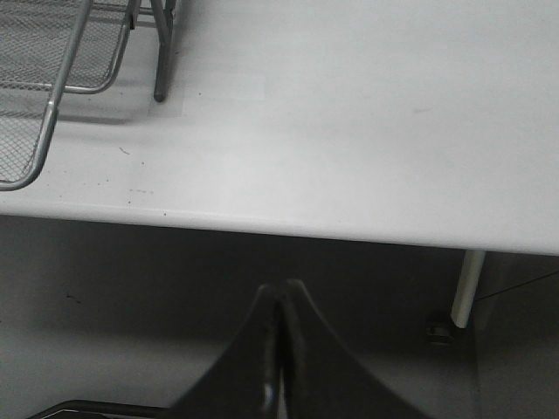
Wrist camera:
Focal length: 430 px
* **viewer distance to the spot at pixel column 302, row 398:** 6cm.
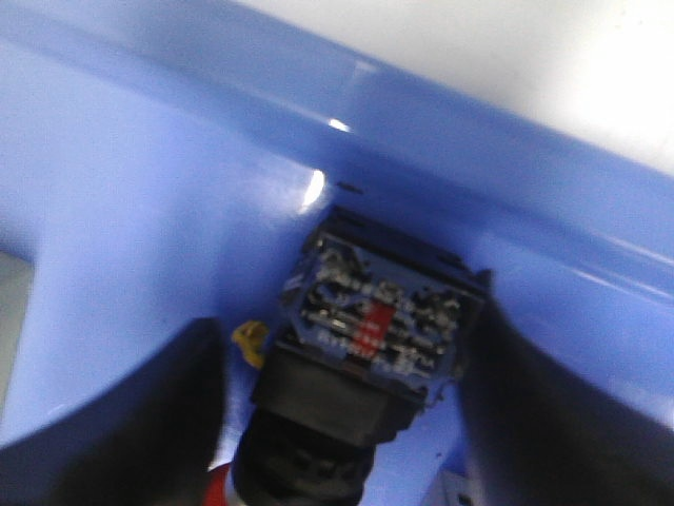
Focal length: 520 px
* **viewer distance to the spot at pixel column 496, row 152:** 11cm.
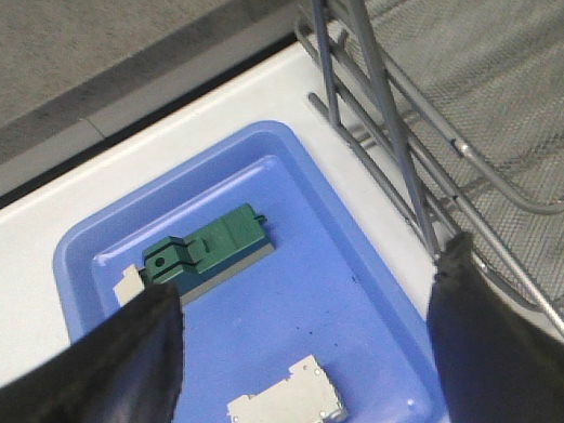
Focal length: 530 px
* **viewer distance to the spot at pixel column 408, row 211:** 44cm.
